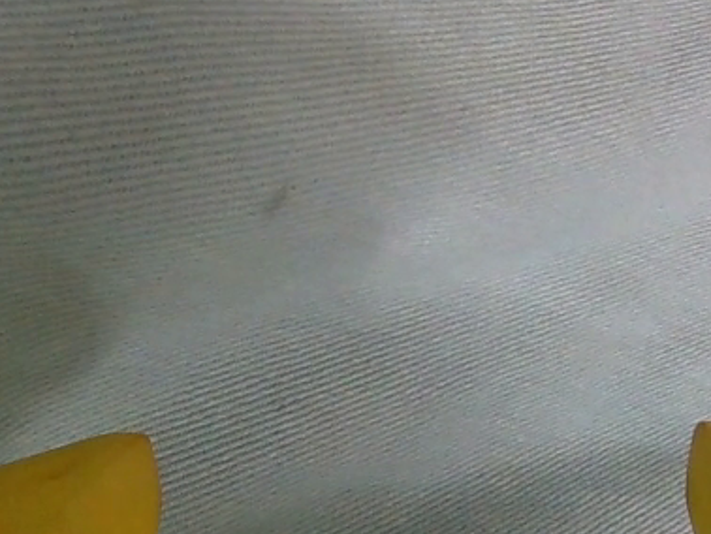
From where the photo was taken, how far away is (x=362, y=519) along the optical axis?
148 mm

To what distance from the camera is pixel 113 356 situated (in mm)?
119

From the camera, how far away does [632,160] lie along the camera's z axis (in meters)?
0.173

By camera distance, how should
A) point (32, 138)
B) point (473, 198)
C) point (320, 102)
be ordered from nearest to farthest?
1. point (32, 138)
2. point (320, 102)
3. point (473, 198)

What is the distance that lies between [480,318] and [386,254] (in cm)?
2.9

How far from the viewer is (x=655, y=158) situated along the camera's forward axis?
17.8 cm

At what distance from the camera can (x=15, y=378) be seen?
0.371 feet

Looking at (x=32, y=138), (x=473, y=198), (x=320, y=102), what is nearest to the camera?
(x=32, y=138)

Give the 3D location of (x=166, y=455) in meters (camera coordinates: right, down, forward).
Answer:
(-0.031, 0.031, 0.126)

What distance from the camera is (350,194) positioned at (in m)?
0.137

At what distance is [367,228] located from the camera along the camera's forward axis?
140mm

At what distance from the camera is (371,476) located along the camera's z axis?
0.148 m

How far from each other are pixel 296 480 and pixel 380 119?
6.9cm

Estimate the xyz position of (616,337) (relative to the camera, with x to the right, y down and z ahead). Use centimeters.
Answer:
(6.5, 1.8, 18.0)

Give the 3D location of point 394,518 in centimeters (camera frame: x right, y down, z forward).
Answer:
(0.8, 5.0, 15.2)

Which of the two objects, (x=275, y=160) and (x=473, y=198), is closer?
(x=275, y=160)

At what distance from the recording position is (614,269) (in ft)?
0.578

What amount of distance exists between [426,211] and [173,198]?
5.1 cm

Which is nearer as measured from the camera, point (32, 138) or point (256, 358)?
point (32, 138)

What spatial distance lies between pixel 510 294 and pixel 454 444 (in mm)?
34

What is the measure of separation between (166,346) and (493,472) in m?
0.081

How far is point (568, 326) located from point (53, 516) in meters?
0.125

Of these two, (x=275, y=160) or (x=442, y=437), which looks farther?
(x=442, y=437)
